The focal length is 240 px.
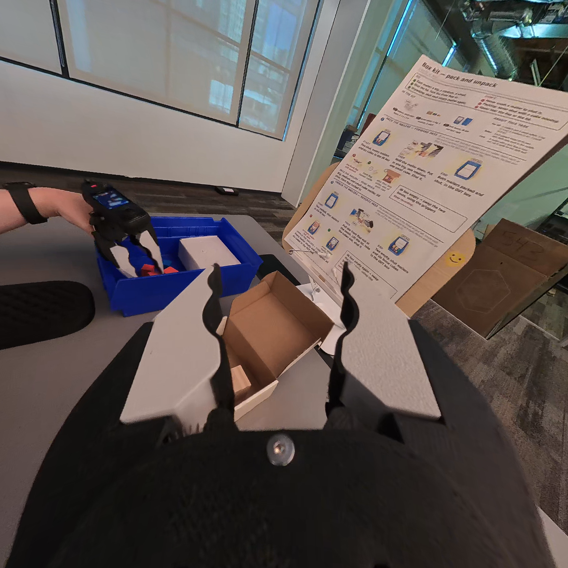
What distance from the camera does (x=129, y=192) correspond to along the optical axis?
2.340 metres

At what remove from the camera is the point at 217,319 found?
10.6 centimetres

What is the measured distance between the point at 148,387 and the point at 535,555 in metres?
0.087

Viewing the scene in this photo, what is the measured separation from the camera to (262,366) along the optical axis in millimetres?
402

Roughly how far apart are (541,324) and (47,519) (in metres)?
4.412

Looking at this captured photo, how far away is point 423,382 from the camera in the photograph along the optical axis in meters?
0.068

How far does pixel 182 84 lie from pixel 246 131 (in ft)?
2.596

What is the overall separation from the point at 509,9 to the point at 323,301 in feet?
14.425

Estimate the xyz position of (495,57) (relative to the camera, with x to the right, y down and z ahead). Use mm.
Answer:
(3263, -3501, 3684)

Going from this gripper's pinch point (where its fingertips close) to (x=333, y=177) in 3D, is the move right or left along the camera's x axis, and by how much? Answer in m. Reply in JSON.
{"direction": "right", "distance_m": 0.108}

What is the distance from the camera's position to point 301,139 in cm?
331.5

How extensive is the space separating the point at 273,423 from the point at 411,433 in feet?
1.238

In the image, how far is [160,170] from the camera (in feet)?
8.755

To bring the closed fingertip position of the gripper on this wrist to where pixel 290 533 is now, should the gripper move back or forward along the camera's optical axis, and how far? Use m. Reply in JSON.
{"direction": "back", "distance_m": 0.113}

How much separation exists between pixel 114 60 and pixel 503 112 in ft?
9.562

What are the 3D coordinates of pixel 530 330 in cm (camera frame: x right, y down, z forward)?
(282.5, 53.8, 273.3)

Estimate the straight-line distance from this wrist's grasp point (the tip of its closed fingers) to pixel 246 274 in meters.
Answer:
0.403

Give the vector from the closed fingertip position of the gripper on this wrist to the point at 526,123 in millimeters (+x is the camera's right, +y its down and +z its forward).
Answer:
(360, -224, 199)

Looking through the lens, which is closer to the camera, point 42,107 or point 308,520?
point 308,520

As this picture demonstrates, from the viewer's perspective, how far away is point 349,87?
9.812 feet

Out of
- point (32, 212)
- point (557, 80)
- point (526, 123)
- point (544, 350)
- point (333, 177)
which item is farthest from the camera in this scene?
point (557, 80)

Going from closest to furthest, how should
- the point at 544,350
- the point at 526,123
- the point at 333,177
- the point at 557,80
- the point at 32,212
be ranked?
the point at 526,123 < the point at 32,212 < the point at 333,177 < the point at 544,350 < the point at 557,80

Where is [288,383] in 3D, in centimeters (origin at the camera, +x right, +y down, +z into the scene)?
(0.9, 18.5, 44.3)

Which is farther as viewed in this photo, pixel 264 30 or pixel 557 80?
pixel 557 80

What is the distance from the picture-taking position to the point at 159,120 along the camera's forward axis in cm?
238.6

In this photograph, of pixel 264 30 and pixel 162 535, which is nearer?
pixel 162 535

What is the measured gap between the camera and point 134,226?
1.182 ft
